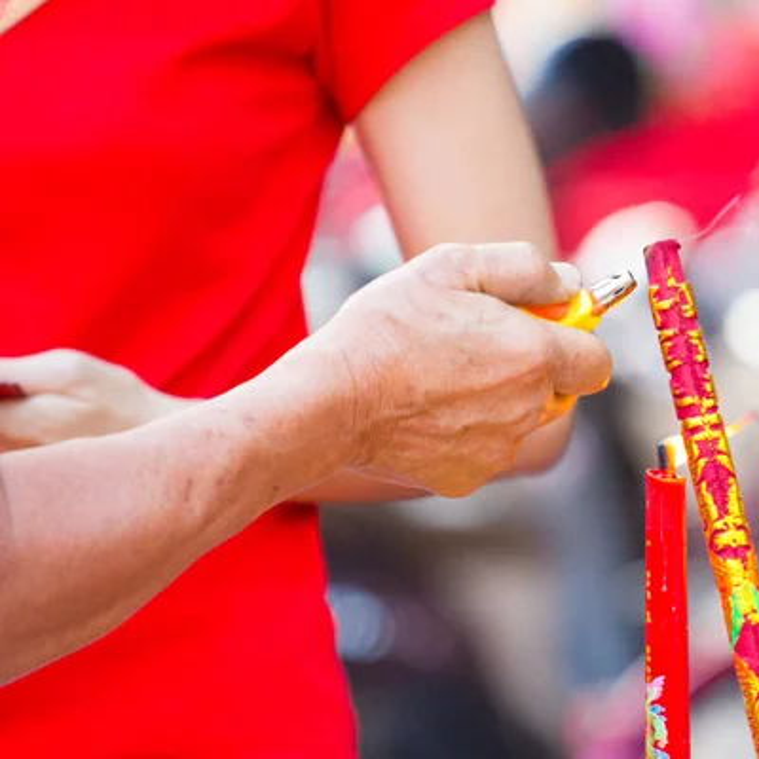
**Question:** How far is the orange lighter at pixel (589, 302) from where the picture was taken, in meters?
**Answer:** 0.673 meters.

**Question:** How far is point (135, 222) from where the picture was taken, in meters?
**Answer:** 0.725 meters.

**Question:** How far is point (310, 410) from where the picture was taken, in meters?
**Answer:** 0.612 meters.

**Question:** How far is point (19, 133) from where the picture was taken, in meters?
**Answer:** 0.704 meters.

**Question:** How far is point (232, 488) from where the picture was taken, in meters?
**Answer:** 0.597 meters.

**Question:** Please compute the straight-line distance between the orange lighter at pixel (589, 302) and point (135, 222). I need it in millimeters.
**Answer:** 167 millimeters.

